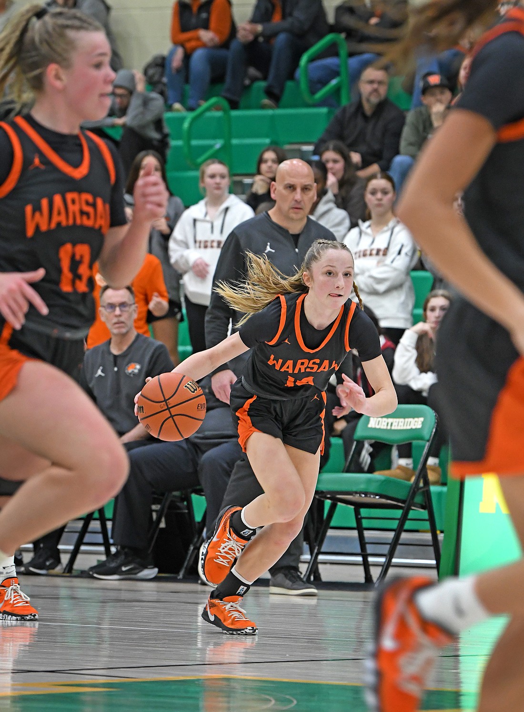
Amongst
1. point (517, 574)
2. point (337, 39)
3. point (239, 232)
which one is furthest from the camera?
point (337, 39)

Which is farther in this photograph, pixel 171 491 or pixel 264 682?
pixel 171 491

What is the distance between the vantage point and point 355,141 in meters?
22.2

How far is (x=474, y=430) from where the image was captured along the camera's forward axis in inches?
172

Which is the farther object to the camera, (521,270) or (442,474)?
(442,474)

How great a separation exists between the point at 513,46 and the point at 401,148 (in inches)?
658

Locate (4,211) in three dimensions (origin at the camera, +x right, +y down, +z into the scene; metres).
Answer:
(-0.81, -0.45, 6.50)

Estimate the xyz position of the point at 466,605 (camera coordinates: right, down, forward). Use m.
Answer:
(0.40, 0.49, 4.07)

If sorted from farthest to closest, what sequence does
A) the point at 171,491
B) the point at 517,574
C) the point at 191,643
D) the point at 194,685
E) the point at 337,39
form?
the point at 337,39 > the point at 171,491 > the point at 191,643 > the point at 194,685 > the point at 517,574

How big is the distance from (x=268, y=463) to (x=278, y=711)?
4277 millimetres

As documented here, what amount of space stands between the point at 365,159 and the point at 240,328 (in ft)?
39.0

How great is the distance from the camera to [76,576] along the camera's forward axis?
16.5 metres

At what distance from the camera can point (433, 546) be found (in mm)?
15172

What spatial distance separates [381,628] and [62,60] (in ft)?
10.2

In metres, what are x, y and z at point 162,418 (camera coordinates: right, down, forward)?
(-0.51, 0.32, 10.63)

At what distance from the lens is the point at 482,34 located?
4.82 m

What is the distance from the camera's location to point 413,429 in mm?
15586

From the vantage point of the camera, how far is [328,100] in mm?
26687

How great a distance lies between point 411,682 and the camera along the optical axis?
4.12 m

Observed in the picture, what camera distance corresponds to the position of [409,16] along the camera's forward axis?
15.7 feet

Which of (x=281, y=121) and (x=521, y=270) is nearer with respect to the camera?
(x=521, y=270)

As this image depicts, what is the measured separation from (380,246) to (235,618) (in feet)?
26.9

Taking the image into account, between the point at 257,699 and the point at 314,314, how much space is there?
13.4ft
